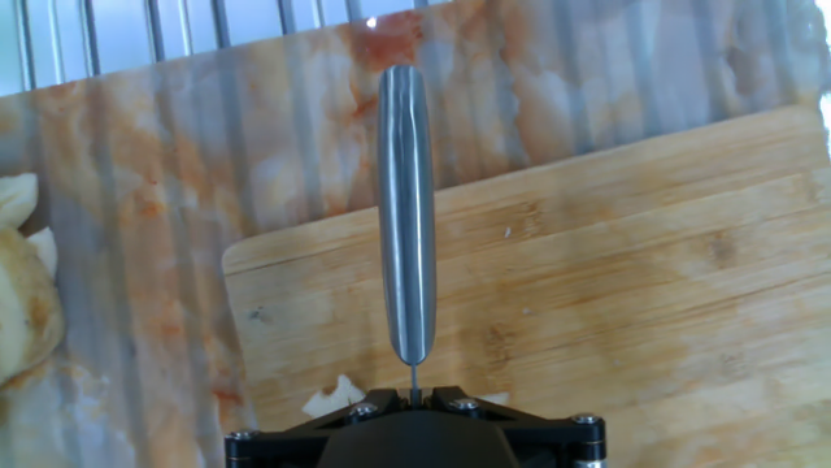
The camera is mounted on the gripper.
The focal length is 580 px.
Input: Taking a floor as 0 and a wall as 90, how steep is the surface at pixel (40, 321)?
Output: 85 deg
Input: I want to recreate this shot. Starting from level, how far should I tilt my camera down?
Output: 86 deg
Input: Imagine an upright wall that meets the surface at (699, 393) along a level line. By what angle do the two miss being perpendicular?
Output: 0 deg
